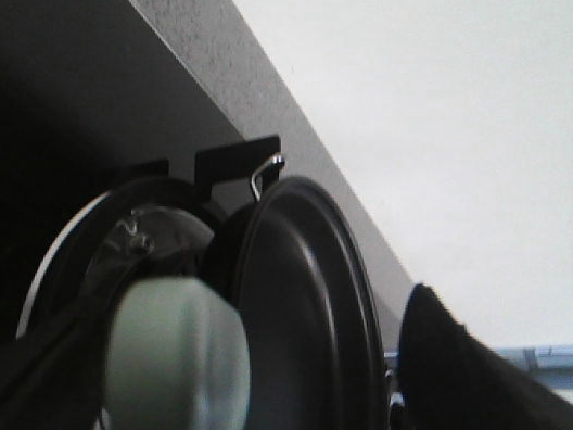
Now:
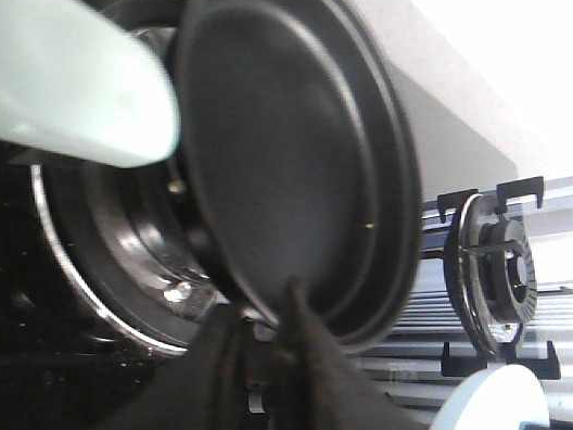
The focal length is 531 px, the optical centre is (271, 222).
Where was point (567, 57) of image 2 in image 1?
[464, 251]
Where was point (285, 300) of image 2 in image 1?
on the gripper
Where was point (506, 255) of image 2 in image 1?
out of view
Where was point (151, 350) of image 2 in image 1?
out of view
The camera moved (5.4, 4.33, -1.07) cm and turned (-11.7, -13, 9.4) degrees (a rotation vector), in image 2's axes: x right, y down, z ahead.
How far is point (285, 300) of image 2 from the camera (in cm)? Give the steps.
In image 1: it moves with the camera, so can't triangulate
Depth by eye ≈ 11.8 cm
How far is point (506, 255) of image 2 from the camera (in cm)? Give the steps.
In image 1: out of view, so can't triangulate
Depth by eye ≈ 54.6 cm
